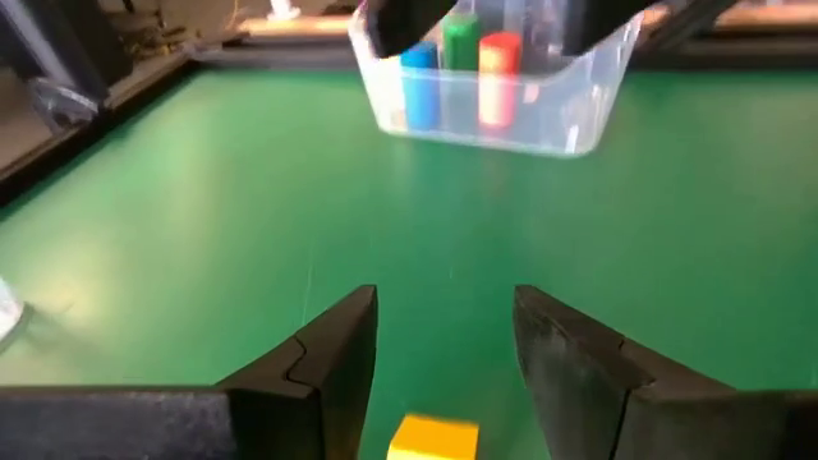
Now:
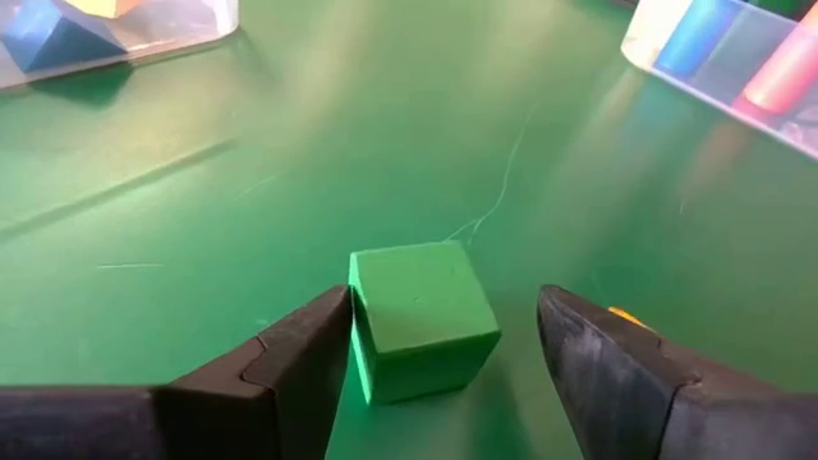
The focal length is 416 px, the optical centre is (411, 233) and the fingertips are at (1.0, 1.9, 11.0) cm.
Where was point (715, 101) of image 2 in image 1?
[466, 136]
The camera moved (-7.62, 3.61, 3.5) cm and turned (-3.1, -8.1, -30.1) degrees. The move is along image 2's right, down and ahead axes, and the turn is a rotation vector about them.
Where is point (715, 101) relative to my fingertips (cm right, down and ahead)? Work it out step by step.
In image 1: (466, 136)
Lens distortion: small
Corrected for the turn = (466, 136) rotated by (3.1, 8.1, 30.1) degrees = (576, 167)
Disparity in x = 576 - 715 = -139 px
Pixels from centre = 576 - 411 = 165 px
Depth = (focal length × move right - pixels from centre × move ahead) / disparity = (416 × (-7.62) - 165 × 3.5) / (-139) = (-3169.92 - 577.5) / (-139) = -3747.42 / (-139) = 27.0 cm
Right of the camera ≈ 20.0 cm
Down from the camera ≈ -8.7 cm
Offset = (right, down, depth) - fingertips = (20.0, -8.7, 27.0) - (1.0, 1.9, 11.0) = (19.0, -10.6, 16.0) cm
Would the fingertips close on that exact spot? no
